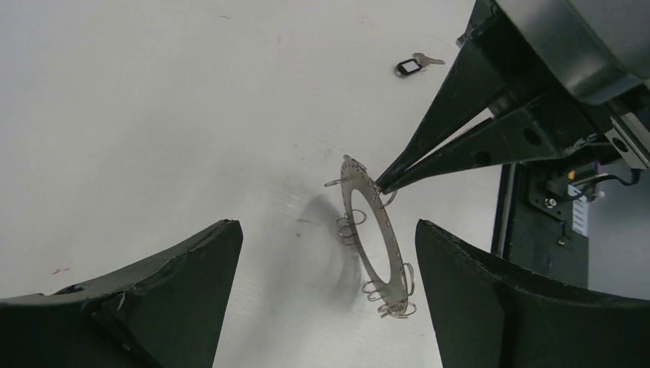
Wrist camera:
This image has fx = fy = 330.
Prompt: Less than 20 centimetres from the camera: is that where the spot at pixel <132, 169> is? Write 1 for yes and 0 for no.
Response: 0

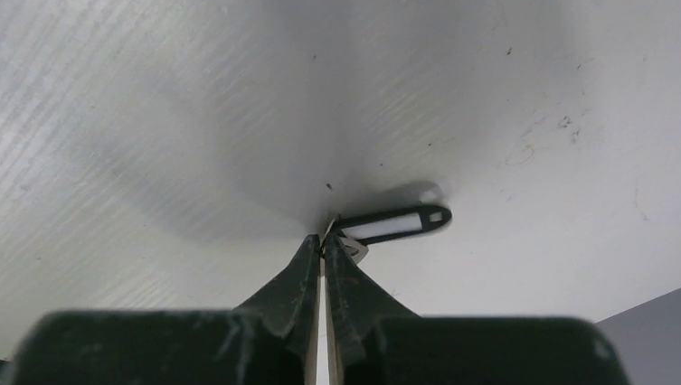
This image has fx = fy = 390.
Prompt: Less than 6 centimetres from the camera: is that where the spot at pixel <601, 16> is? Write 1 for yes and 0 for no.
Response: 0

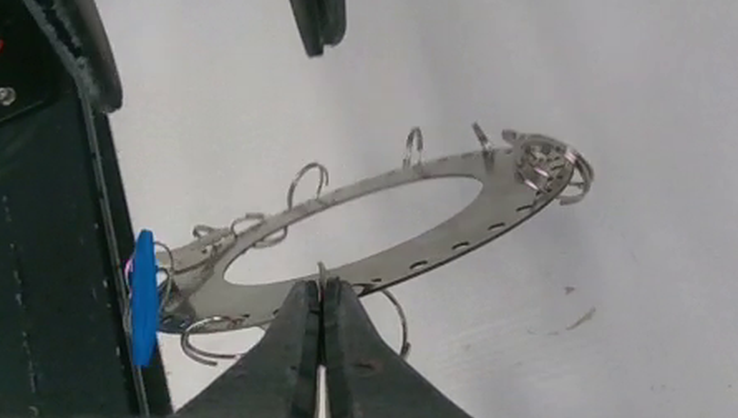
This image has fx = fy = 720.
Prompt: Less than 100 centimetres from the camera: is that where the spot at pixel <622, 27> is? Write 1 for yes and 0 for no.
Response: 1

